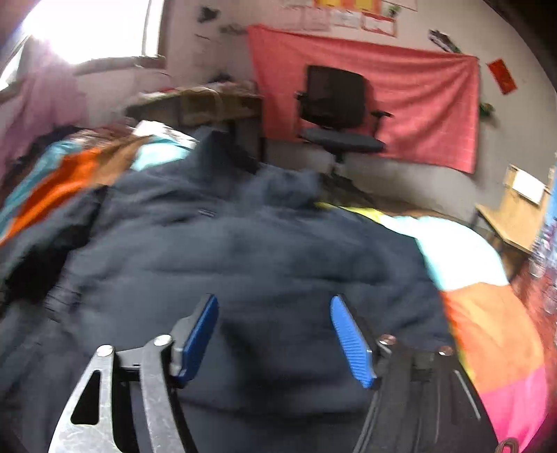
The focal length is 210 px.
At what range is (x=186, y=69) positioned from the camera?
3.124ft

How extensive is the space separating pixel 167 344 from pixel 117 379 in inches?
1.08

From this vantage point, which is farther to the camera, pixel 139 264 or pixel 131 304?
pixel 139 264

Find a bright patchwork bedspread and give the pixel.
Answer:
(487, 331)

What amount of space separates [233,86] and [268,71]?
1.175 ft

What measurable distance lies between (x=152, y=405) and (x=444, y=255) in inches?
15.45

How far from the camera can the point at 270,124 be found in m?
1.509

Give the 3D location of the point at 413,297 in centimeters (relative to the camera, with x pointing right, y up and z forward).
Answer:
(12.8, -5.1, 16.5)

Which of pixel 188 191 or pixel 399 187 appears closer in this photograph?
pixel 188 191

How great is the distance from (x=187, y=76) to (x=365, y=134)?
129.5 cm

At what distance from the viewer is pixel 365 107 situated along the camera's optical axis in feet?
3.887

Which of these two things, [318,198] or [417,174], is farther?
[417,174]

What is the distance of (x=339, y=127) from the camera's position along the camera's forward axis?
132.2 cm

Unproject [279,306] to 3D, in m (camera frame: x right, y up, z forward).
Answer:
(0.003, -0.049, 0.161)

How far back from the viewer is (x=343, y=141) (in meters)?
1.014

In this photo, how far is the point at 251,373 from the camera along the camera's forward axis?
0.121m

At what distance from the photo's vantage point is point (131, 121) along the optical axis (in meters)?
0.643

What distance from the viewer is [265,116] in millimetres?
1480
